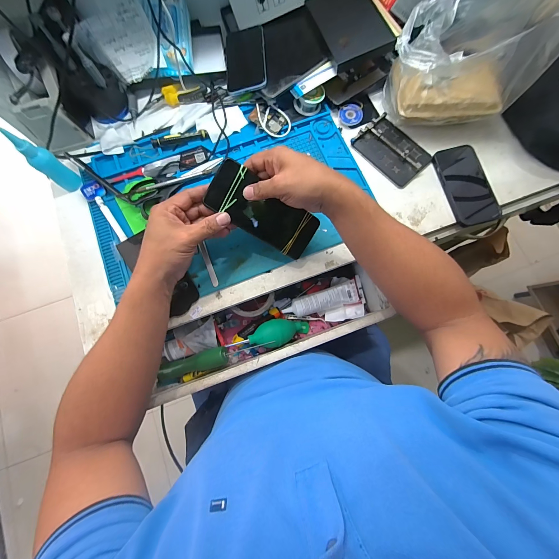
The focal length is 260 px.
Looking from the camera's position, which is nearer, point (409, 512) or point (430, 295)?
point (409, 512)

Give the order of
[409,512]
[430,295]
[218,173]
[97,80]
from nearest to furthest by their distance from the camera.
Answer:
[409,512]
[430,295]
[218,173]
[97,80]

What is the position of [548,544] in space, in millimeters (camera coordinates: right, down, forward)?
(153, 151, 145)

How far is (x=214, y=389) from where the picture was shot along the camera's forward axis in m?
0.566

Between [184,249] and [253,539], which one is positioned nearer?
[253,539]

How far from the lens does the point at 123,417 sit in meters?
0.321

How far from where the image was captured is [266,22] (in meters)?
0.495

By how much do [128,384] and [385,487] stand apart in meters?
0.300

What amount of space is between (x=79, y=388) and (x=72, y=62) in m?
0.536

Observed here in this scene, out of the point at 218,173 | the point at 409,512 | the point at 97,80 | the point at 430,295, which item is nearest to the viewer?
the point at 409,512

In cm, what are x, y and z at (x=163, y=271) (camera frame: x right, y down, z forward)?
(-15.1, -1.0, 33.3)

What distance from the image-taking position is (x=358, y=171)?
1.534 ft

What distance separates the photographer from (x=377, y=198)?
467 millimetres

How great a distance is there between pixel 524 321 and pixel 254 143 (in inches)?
36.44

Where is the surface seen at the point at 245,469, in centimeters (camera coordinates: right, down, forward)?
(-3.2, 17.8, 23.9)

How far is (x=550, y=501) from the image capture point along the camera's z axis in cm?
15.9

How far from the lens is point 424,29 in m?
0.362

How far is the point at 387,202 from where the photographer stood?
18.34 inches

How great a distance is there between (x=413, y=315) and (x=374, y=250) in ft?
0.345

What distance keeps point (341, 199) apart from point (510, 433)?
0.267m

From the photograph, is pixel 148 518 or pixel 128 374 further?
pixel 128 374

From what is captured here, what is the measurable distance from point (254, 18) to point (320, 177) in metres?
0.425

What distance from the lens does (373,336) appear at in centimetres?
56.5
